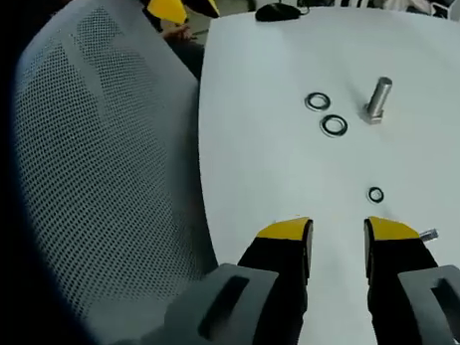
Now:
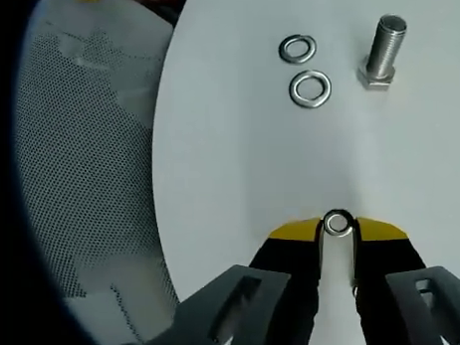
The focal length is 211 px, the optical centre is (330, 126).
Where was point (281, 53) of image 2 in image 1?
[306, 104]
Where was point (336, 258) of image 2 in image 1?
hidden
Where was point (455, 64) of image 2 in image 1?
[416, 102]
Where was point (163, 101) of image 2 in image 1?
[207, 138]
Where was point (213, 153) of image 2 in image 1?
[270, 172]
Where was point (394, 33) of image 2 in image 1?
[386, 86]
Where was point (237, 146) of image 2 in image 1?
[291, 165]
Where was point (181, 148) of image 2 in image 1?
[237, 172]
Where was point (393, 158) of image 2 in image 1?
[394, 160]
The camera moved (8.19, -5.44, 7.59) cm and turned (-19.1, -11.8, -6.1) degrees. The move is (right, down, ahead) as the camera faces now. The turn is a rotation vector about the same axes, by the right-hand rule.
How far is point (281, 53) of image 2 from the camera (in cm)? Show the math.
Match in image 1: (306, 104)
Lens distortion: too large to triangulate
Estimated depth: about 19.1 cm
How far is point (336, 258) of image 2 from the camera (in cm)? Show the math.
Match in image 1: hidden, so can't triangulate
Estimated depth: about 13.6 cm
